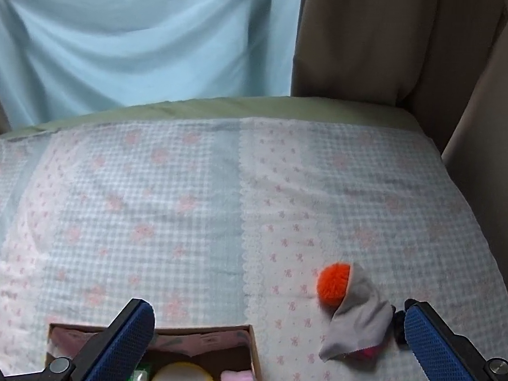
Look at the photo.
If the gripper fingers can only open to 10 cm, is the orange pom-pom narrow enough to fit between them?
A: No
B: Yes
B: Yes
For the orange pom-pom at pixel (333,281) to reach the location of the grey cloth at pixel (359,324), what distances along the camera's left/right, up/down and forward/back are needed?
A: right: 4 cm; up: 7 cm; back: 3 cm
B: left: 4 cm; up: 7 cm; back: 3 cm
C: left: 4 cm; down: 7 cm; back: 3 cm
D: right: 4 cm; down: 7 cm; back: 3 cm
D: right: 4 cm; down: 7 cm; back: 3 cm
